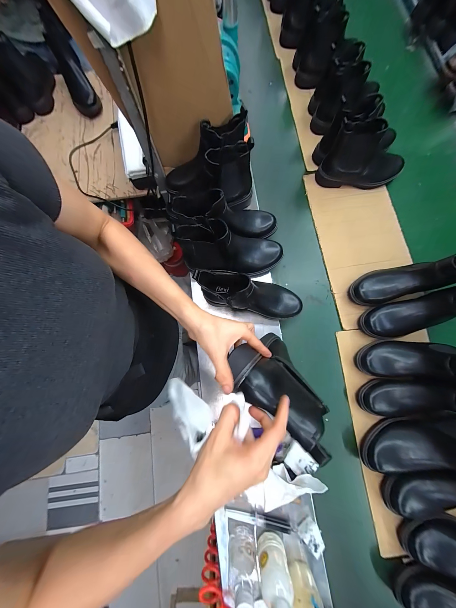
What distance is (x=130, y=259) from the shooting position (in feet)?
1.007

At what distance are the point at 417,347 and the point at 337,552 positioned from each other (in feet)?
1.946

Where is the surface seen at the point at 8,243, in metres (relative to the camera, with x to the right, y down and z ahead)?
(-0.166, -0.046, 0.153)

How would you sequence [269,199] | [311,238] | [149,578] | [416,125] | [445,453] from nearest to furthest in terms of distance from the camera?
[445,453], [311,238], [269,199], [416,125], [149,578]

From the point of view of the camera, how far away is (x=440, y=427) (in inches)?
18.24

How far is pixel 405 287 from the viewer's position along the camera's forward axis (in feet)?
1.688

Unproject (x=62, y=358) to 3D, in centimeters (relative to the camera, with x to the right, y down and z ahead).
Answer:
(-15.7, 5.2, 19.0)

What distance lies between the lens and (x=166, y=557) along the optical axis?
3.760 ft

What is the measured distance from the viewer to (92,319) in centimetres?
21.9

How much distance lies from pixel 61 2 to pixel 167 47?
0.568 feet

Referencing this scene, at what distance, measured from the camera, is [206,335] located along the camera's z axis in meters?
0.277

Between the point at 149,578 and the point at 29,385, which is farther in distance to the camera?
the point at 149,578

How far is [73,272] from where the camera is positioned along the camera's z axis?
19.8 cm

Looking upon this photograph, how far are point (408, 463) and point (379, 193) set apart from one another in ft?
2.470

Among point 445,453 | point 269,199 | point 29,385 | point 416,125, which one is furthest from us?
point 416,125

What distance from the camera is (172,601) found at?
109.2cm

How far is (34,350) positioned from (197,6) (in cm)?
53.1

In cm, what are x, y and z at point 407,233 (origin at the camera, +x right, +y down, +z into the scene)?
(62.8, -24.8, 70.6)

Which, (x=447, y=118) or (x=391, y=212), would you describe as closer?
(x=391, y=212)

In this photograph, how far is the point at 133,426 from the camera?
1.234 m

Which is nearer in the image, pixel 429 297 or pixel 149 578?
pixel 429 297

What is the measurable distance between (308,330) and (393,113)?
0.996m

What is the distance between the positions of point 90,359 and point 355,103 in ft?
2.743
